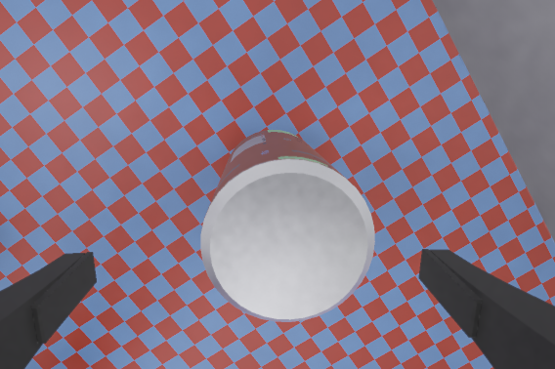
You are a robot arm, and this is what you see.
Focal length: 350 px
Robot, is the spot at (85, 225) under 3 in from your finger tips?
no
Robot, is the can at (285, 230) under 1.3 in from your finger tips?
yes
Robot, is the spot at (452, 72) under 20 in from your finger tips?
yes
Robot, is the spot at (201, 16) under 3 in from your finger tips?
no
